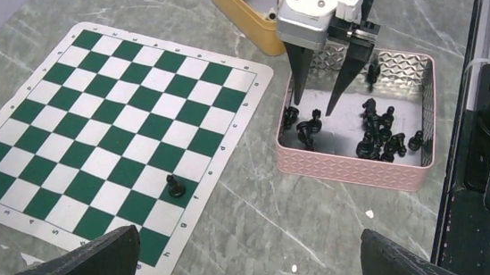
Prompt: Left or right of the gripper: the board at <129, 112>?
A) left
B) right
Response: A

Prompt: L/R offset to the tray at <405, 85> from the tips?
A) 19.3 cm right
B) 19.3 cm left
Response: A

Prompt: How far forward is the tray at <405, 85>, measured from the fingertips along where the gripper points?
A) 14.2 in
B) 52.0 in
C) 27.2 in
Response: A

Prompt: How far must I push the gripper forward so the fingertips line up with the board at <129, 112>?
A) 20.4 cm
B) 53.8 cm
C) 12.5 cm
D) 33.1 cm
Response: D

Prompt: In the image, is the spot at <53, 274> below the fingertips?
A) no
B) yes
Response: B

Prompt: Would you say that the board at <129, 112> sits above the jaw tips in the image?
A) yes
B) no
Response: A

